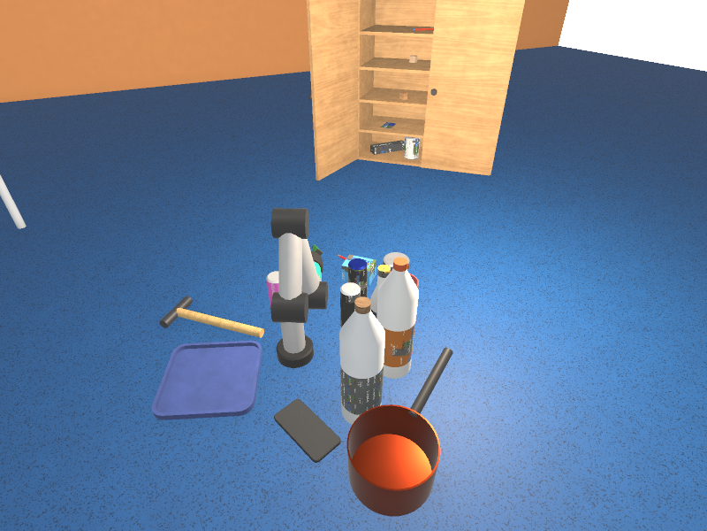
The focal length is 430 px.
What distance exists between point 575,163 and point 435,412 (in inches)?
67.45

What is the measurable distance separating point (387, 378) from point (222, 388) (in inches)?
15.30

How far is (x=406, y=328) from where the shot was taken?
933 millimetres

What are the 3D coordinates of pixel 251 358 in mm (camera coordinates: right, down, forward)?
(-256, 233, 1068)

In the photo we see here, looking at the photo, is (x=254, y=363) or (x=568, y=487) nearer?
(x=568, y=487)

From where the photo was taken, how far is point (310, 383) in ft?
3.310

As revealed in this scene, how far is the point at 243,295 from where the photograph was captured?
127.8cm

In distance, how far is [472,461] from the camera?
0.851 meters

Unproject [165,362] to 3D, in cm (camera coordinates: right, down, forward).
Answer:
(-46.8, 24.1, 106.3)

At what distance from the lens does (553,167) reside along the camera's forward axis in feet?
6.809

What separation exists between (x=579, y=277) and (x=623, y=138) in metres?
1.546

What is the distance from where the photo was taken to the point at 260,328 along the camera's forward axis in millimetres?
1124

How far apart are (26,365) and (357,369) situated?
0.851 metres

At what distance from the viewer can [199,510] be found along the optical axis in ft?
2.544

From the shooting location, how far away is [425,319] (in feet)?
3.901

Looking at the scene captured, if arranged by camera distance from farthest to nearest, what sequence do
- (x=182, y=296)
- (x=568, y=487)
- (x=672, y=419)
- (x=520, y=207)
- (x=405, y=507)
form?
(x=520, y=207)
(x=182, y=296)
(x=672, y=419)
(x=568, y=487)
(x=405, y=507)

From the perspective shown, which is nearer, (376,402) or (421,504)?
(421,504)
